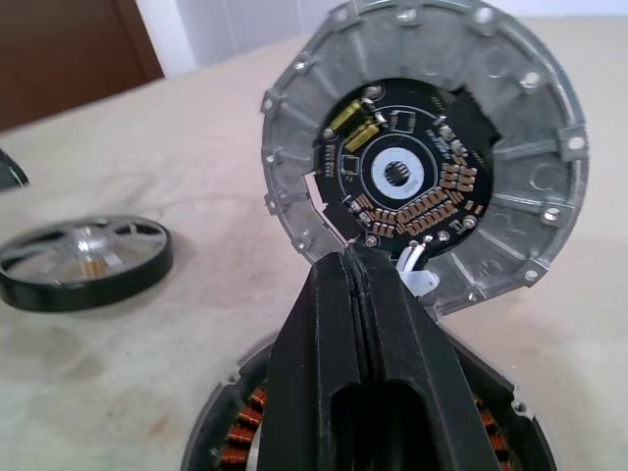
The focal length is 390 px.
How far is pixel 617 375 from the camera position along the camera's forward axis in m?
0.133

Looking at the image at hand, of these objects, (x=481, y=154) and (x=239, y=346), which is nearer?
(x=481, y=154)

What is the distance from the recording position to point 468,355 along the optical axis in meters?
0.104

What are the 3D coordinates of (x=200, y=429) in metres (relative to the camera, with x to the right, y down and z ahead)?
(-0.029, 0.053, 0.105)

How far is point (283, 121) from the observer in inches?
4.48

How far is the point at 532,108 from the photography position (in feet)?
0.278

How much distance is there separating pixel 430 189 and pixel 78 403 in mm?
157

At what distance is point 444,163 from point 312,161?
3.8 centimetres

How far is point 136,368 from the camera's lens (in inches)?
6.49

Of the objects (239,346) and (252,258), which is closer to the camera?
(239,346)

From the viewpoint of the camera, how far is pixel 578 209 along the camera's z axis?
0.286ft

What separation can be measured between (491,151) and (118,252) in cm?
20.4

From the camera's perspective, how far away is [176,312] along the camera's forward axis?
18.8 centimetres

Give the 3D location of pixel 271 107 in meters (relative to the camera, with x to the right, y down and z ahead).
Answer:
(-0.011, -0.037, 0.111)

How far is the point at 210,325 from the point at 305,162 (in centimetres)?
9.8

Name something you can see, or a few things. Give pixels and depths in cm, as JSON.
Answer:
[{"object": "rotor", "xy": [86, 259], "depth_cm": 21.6}]

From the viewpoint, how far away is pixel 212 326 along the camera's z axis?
17.7 cm

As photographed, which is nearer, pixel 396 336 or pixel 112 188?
pixel 396 336
